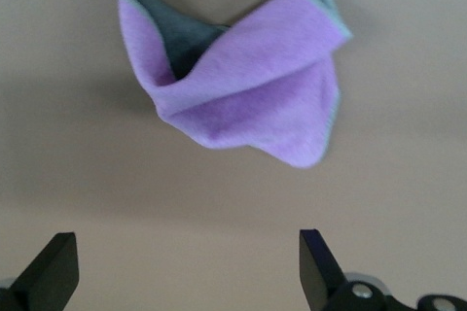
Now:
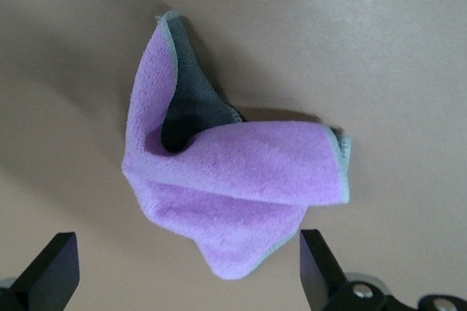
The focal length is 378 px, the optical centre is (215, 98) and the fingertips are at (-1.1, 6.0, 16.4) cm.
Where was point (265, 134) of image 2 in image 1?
[249, 24]
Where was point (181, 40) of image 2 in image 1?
out of view
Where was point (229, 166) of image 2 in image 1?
[230, 63]
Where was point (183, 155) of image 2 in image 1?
[189, 74]
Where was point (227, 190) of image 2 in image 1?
[242, 83]
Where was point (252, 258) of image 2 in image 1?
[310, 132]
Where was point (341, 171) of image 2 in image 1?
[329, 14]
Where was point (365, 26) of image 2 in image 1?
out of view
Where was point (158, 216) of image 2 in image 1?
[212, 140]
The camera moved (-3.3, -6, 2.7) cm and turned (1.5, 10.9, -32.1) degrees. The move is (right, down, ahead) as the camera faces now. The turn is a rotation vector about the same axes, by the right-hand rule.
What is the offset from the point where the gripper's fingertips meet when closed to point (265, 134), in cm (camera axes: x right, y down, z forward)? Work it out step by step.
In image 1: (249, 24)
Lens distortion: small
Corrected for the turn = (249, 24) rotated by (-1.5, -10.9, 32.1) degrees = (212, 44)
Shift in y = 44 - 134 = -90 px
Pixels from centre = 44 - 98 = -54 px
Depth = (focal length * move down - pixels from centre * move ahead) / shift = (378 * (-6) - (-54) * 2.7) / (-90) = (-2268 - (-145.8)) / (-90) = -2122.2 / (-90) = 23.6 cm
Right of the camera = (x - centre x) * depth / focal length = (265 - 215) * 23.6 / 378 = 3.1 cm
Down from the camera = (y - centre y) * depth / focal length = (134 - 98) * 23.6 / 378 = 2.2 cm
From the fingertips = (right, down, depth) - fingertips = (3.1, 2.2, 23.6) - (-1.1, 6.0, 16.4) = (4.2, -3.8, 7.2) cm
Between the fingers? no
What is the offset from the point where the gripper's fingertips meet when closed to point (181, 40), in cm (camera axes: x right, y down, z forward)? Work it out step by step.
In image 1: out of view, so can't triangulate
Depth ~ 23.7 cm
Right of the camera = (x - centre x) * depth / focal length = (181 - 215) * 23.7 / 378 = -2.1 cm
Down from the camera = (y - centre y) * depth / focal length = (40 - 98) * 23.7 / 378 = -3.6 cm
From the fingertips = (right, down, depth) - fingertips = (-2.1, -3.6, 23.7) - (-1.1, 6.0, 16.4) = (-1.0, -9.6, 7.3) cm
Between the fingers? no
